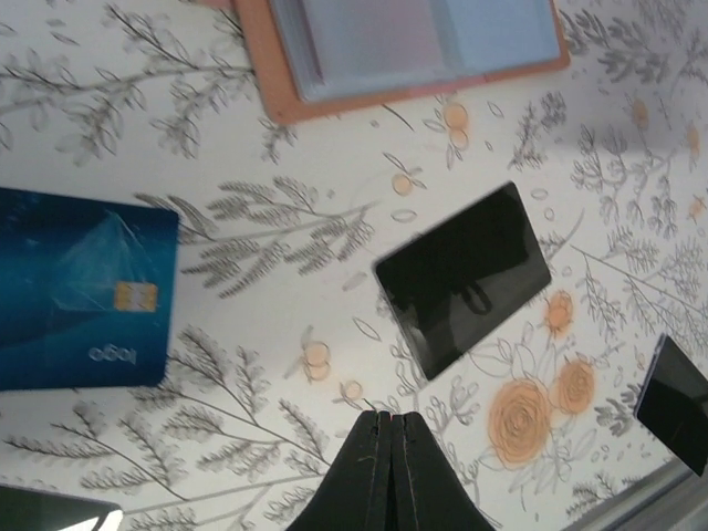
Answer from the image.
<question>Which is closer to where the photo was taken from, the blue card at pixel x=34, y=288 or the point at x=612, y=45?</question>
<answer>The blue card at pixel x=34, y=288.</answer>
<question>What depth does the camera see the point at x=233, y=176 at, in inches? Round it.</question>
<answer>Roughly 6 in.</answer>
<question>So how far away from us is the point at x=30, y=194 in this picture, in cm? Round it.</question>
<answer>Roughly 14 cm.</answer>
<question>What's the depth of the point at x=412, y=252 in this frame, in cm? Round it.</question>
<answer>Roughly 19 cm.</answer>
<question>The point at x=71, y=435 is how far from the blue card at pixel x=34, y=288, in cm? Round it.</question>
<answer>Roughly 4 cm.</answer>
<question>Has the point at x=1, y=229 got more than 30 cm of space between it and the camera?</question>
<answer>No.</answer>
